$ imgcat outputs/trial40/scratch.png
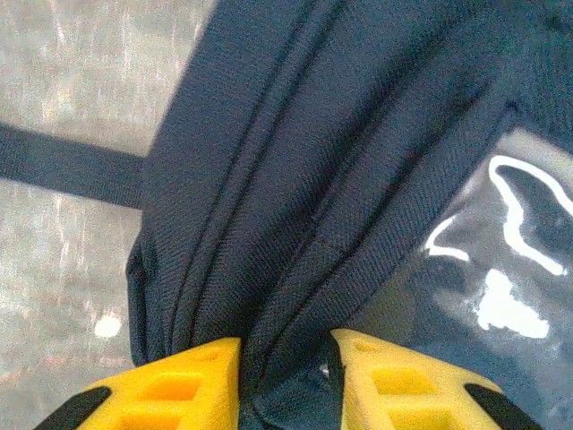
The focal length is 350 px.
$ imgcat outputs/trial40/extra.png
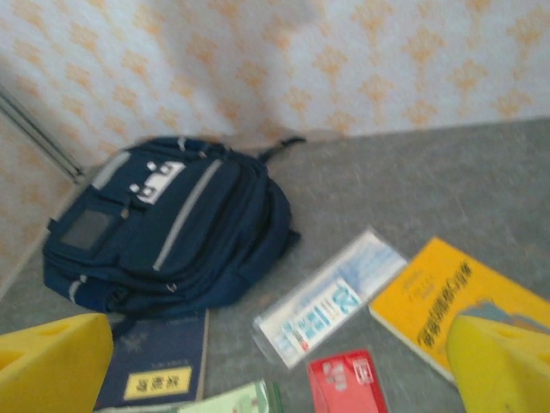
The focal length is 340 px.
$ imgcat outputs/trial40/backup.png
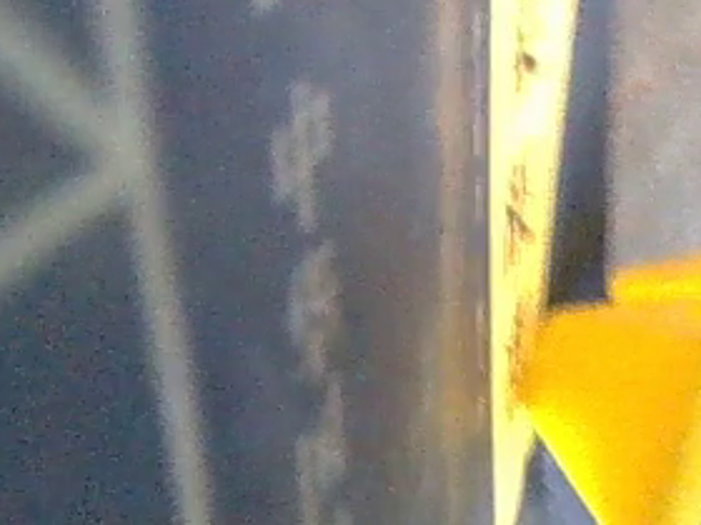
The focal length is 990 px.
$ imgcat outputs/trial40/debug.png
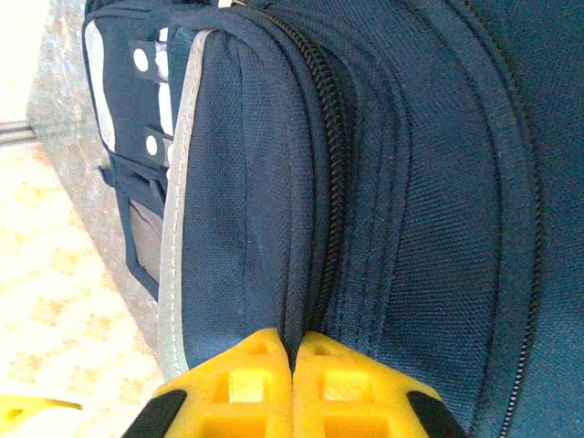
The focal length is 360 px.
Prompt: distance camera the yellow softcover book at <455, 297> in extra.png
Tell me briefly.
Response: I'd estimate 408 millimetres.

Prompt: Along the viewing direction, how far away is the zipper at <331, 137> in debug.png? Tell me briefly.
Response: 78 millimetres from the camera.

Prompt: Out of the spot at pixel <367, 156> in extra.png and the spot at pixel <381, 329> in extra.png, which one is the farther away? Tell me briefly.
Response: The spot at pixel <367, 156> in extra.png, I'd say.

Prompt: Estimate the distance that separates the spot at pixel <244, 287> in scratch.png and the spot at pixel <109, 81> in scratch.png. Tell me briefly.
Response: Best guess: 122 millimetres.

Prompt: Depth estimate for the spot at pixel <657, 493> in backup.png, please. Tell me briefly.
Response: That's 113 millimetres.

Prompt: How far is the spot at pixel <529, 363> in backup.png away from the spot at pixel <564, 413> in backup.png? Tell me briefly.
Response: About 10 millimetres apart.

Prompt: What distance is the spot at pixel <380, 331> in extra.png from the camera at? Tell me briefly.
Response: It's roughly 422 millimetres from the lens.

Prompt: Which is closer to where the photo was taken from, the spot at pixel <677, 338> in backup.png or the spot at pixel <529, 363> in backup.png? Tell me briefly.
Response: It looks like the spot at pixel <677, 338> in backup.png is nearer.

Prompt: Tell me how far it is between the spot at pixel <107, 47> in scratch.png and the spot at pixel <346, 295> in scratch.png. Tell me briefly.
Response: I get 153 millimetres.

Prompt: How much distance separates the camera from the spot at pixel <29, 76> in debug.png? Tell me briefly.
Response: Its depth is about 559 millimetres.

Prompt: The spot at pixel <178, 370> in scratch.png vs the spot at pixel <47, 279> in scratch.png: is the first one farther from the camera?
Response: no

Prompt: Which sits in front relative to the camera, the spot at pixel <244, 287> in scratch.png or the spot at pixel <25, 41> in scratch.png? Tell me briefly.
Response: Going with the spot at pixel <244, 287> in scratch.png.

